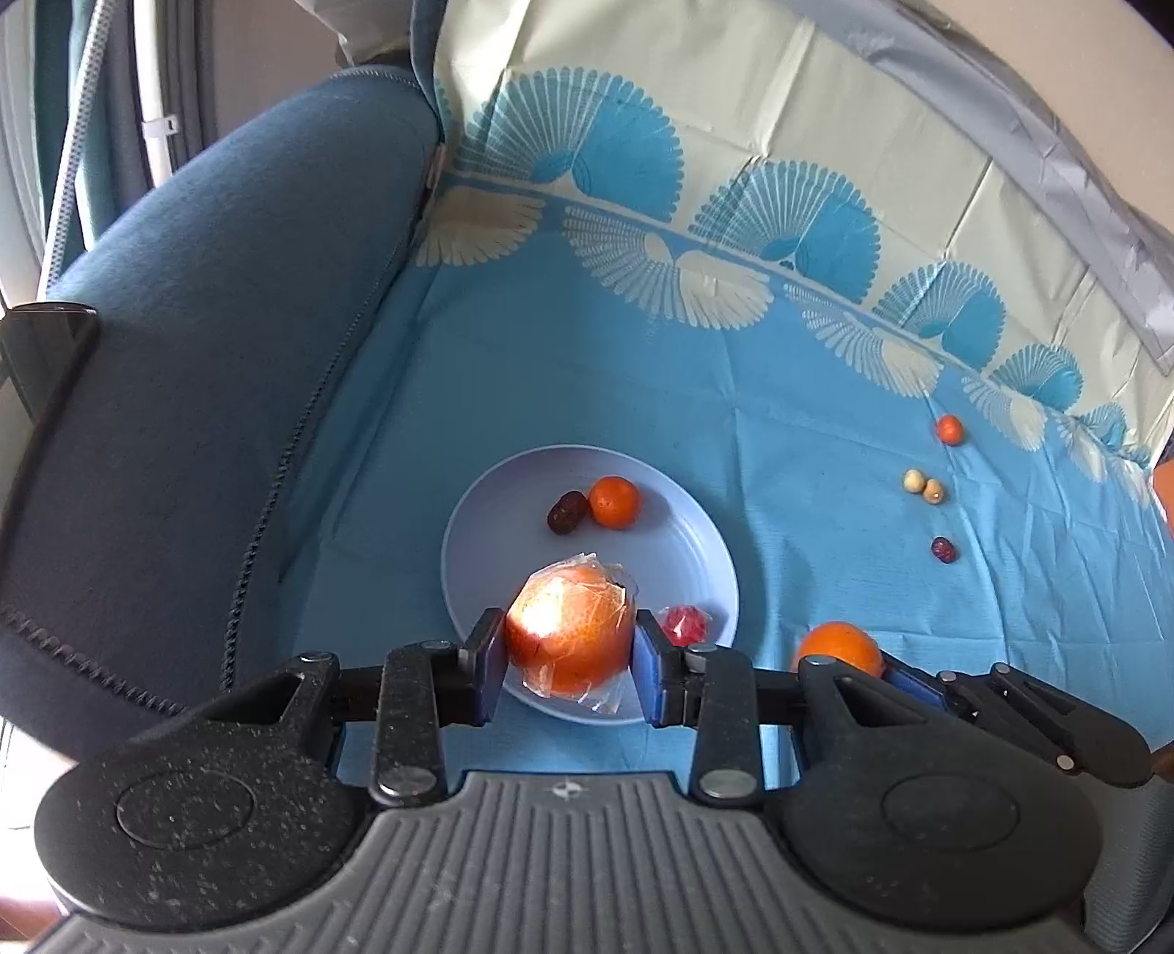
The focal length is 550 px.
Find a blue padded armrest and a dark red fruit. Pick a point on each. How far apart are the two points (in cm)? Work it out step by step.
Blue padded armrest: at (238, 289), depth: about 25.0 cm
Dark red fruit: at (572, 505), depth: about 36.6 cm
Offset across the image: about 22.3 cm
Depth offset = 36.6 - 25.0 = 11.6 cm
Total distance = sqrt(offset across the image^2 + depth offset^2) = sqrt(22.3^2 + 11.6^2) = 25.1 cm
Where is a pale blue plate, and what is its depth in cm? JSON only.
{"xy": [499, 538], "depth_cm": 34.5}
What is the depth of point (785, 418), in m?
0.50
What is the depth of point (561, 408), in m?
0.44
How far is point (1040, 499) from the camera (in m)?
0.56
